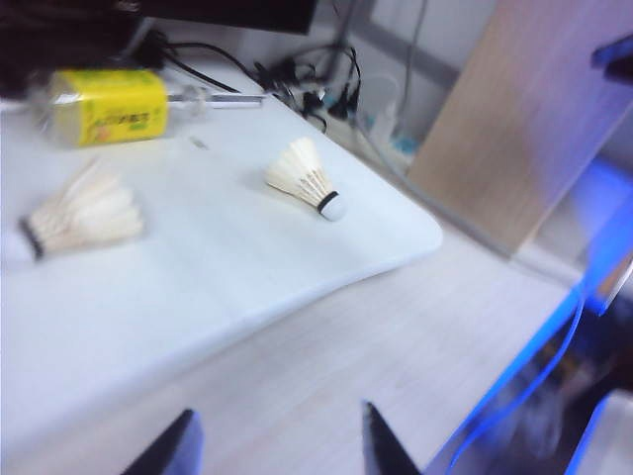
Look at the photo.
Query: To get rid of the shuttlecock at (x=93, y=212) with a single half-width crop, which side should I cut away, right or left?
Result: left
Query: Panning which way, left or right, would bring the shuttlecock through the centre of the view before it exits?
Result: left
